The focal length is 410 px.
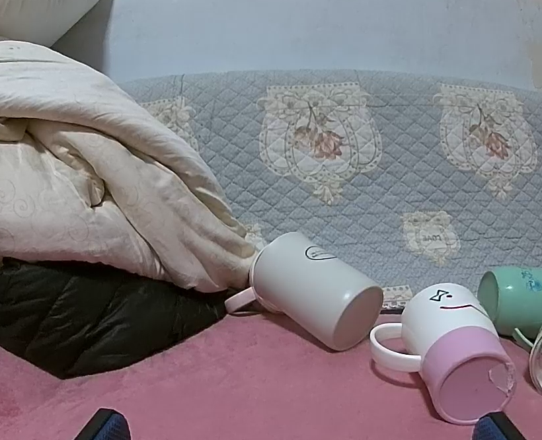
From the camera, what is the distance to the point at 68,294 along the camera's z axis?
1.018ft

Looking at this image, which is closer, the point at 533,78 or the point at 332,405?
the point at 332,405

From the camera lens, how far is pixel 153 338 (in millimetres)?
346

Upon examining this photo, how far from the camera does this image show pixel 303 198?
0.617m

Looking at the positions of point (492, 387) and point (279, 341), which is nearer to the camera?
point (492, 387)

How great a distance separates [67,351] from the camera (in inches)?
12.14

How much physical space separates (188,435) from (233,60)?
656 mm

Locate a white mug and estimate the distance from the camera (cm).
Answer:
[317,291], 35.8 cm

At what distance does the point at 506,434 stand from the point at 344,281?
279 millimetres

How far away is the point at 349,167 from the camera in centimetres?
62.0

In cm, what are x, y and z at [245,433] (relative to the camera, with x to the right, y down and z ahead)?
(-1.7, 13.1, 22.7)

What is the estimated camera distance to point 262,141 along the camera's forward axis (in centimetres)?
63.3

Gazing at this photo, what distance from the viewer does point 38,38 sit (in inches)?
22.81

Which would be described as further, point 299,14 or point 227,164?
point 299,14

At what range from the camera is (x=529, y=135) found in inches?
23.90

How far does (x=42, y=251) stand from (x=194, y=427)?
0.191m

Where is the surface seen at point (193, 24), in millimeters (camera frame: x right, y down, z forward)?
(-149, -380, 711)

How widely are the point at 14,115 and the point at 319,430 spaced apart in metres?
0.380
